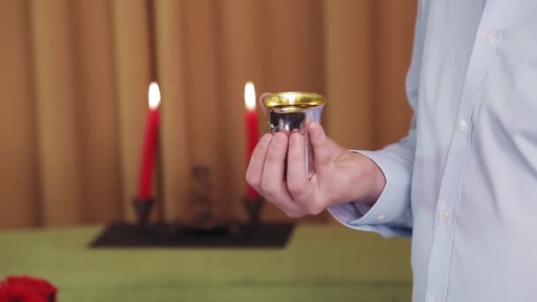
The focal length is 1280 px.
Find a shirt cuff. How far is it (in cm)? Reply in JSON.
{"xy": [386, 204], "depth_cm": 158.5}
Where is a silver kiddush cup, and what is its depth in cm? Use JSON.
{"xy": [294, 117], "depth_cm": 134.2}
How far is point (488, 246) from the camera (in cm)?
144.5
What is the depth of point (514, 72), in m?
1.432
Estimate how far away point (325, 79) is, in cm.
229.5
